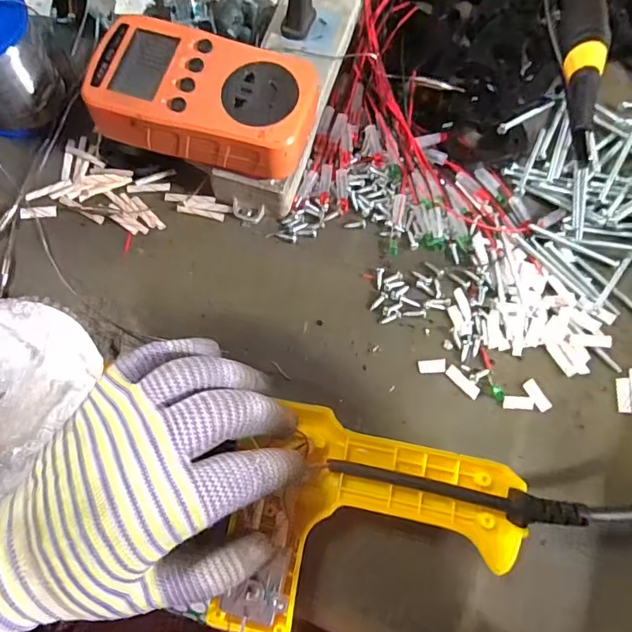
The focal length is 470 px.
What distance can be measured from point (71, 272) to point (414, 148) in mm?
238

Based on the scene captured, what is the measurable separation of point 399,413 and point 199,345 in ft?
0.429

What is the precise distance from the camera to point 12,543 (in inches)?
6.89

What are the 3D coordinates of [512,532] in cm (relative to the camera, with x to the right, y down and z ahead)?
(9.6, 10.9, 24.2)

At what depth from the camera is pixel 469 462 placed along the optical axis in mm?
255

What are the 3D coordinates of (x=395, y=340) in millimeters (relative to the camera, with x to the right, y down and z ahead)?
(47, 17, 306)

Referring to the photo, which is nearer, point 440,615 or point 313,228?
point 440,615

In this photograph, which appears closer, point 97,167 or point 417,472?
point 417,472

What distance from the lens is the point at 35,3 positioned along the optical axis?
1.041 ft

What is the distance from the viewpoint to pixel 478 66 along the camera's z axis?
35.9 centimetres

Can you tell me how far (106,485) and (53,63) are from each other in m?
0.292

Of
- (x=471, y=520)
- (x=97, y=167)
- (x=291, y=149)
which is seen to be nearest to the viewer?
(x=471, y=520)

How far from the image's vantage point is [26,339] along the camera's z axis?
24.7cm

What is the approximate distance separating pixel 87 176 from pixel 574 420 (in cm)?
34.9

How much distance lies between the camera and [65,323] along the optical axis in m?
0.258

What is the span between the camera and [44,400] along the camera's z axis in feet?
0.784

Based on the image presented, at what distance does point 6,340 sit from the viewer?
9.49 inches

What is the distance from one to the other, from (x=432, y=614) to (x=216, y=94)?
31.1 centimetres

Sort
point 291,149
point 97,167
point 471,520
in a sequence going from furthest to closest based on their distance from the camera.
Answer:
point 97,167 → point 291,149 → point 471,520

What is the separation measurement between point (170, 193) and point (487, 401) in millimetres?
244

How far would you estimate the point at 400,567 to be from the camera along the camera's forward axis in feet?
0.860

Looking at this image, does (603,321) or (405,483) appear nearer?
(405,483)

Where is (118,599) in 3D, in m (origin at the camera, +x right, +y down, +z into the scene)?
(-0.080, 0.115, 0.174)
